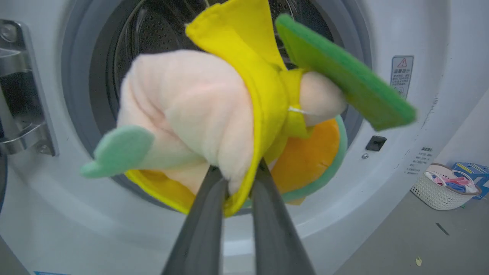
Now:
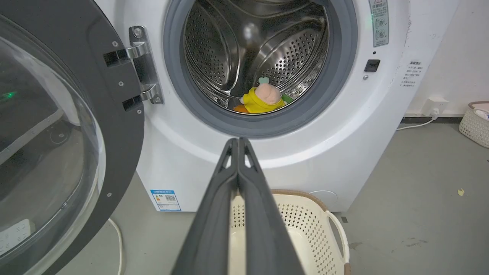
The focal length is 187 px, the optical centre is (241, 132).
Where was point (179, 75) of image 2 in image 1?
[86, 116]
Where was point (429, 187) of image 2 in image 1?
[390, 255]
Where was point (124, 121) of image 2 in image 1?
out of view
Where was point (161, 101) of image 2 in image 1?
[51, 152]
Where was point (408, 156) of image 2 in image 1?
hidden
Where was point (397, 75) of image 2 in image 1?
[404, 161]
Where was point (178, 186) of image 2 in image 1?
[78, 270]
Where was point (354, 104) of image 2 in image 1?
[345, 185]
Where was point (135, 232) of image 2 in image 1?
out of view
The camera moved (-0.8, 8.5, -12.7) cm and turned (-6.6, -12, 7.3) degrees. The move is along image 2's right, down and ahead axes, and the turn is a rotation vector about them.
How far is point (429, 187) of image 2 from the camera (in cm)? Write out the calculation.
In image 1: (390, 255)
Lens distortion: too large to triangulate
Depth by eye: about 68.2 cm
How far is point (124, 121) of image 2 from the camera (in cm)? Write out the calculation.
In image 1: out of view, so can't triangulate
Depth by eye: about 31.1 cm
